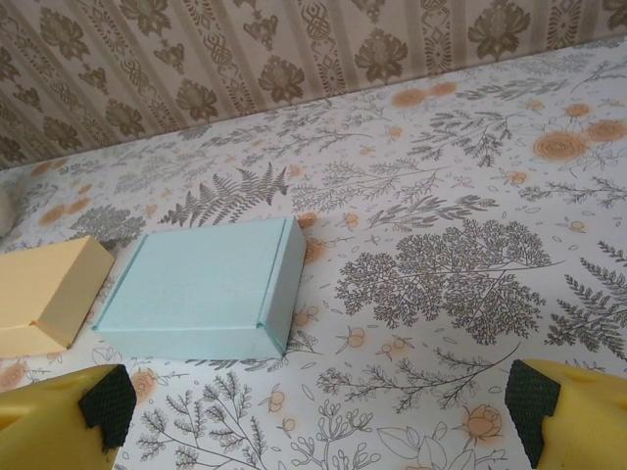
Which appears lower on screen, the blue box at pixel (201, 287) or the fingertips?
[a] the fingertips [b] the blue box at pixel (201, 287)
a
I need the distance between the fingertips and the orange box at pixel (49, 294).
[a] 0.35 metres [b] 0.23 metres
a
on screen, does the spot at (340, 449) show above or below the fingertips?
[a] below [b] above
a
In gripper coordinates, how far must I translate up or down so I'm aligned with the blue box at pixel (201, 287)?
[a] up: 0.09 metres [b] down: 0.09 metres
b
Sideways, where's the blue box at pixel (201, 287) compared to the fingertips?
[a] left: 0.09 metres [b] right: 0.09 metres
a
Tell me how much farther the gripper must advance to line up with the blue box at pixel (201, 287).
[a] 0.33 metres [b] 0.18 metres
b
